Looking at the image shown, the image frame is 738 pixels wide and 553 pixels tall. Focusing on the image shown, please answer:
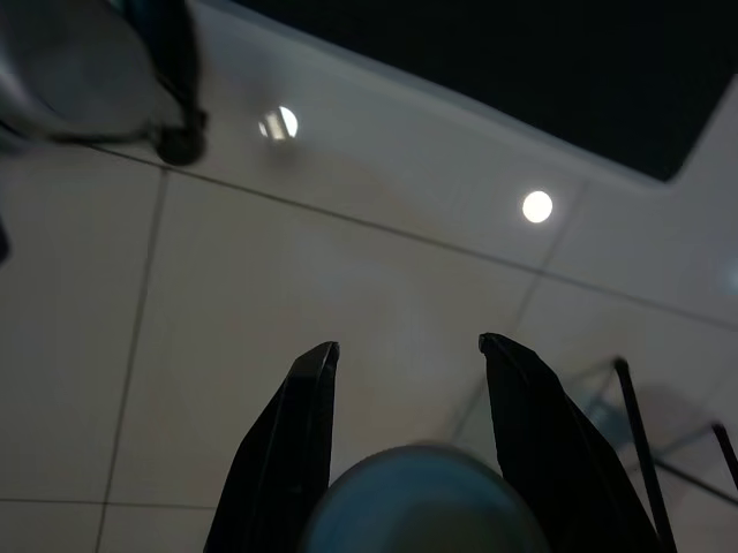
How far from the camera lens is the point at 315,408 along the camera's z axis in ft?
0.274

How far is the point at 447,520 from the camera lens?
0.064 meters

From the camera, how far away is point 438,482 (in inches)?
2.65

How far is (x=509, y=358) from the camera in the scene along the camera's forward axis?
0.315 feet

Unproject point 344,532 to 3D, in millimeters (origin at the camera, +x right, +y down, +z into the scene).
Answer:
(-4, 36, 65)

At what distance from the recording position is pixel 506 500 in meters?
0.067

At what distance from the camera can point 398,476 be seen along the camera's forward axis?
68 mm

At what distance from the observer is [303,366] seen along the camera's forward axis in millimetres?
95

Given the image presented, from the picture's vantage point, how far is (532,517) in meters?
0.067

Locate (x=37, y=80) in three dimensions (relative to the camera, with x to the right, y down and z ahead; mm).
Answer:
(-172, -99, 242)

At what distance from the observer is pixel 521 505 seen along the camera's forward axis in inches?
2.66

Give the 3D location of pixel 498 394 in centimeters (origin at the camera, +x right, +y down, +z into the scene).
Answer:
(2.8, 2.6, 10.0)
